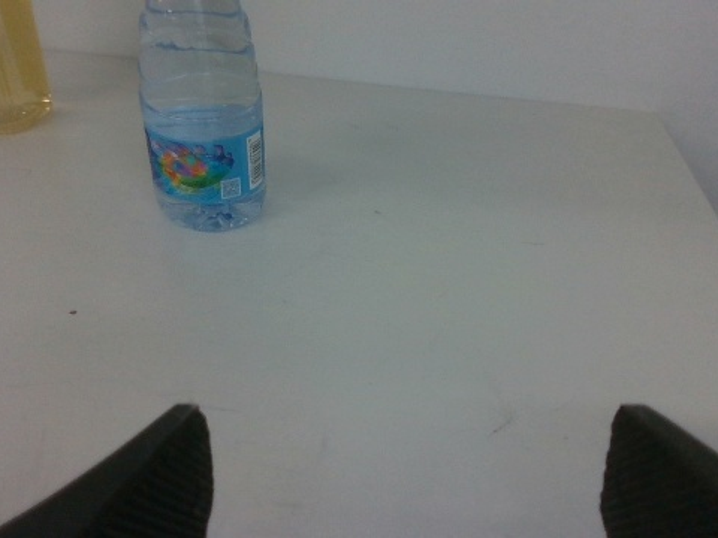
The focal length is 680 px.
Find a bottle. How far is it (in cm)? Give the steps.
Pixel: (202, 111)
Edges: (143, 117), (261, 112)
Apparent size = √((261 - 143)² + (117 - 112)²) = 118 px
Real size ≈ 6.3 cm
Distance = focal length · real size / apparent size = 680 · 6.3 / 118 = 36.3 cm
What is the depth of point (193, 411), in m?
0.111
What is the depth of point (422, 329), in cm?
34.7
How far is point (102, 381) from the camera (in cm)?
30.2
